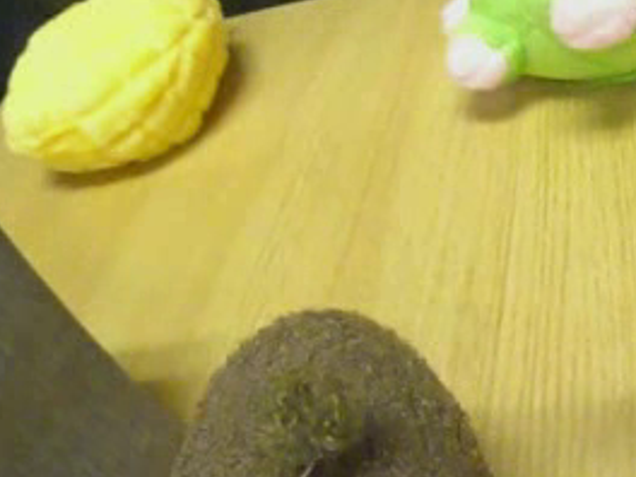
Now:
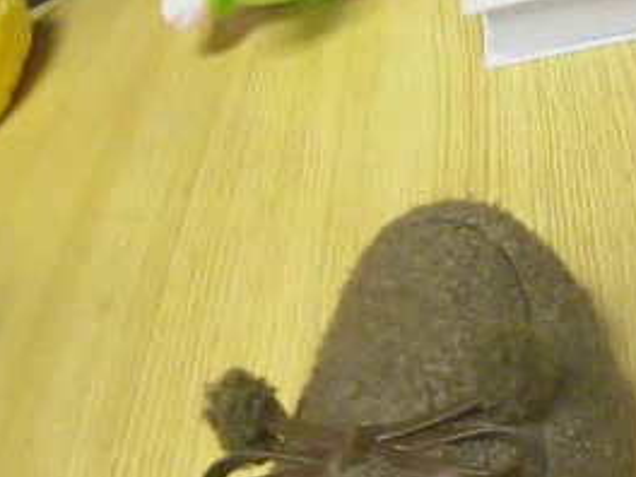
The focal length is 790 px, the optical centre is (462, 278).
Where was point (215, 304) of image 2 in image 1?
[573, 416]
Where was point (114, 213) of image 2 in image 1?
[388, 288]
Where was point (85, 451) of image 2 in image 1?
out of view
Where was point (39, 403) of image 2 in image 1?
out of view
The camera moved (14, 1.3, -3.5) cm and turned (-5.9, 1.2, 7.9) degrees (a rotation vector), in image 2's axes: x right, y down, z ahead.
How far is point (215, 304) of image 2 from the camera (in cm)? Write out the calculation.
In image 1: (573, 416)
Lens distortion: too large to triangulate
Estimated depth ~ 31.3 cm
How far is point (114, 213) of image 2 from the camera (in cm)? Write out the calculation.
In image 1: (388, 288)
Lens distortion: too large to triangulate
Estimated depth ~ 38.4 cm
